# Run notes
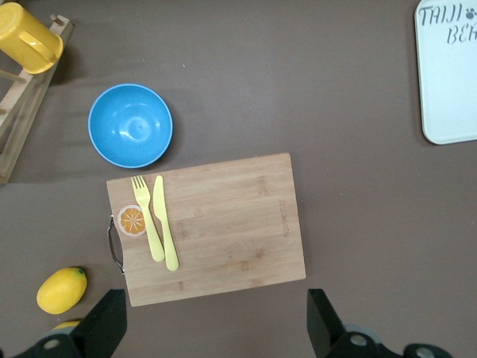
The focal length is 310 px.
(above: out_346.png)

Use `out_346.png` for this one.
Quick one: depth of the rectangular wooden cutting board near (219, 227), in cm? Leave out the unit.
55.9

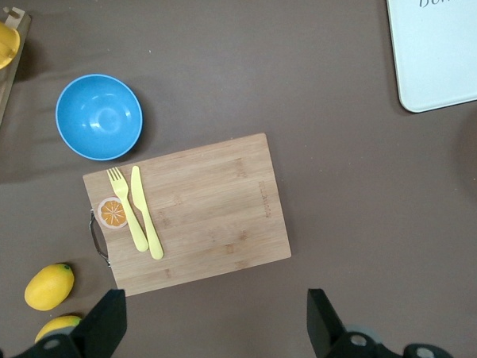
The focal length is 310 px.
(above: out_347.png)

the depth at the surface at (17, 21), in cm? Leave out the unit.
48.8

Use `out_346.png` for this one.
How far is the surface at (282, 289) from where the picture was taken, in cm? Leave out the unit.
59.0

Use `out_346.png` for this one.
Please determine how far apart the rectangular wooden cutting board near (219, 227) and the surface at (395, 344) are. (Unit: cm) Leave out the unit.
42.9

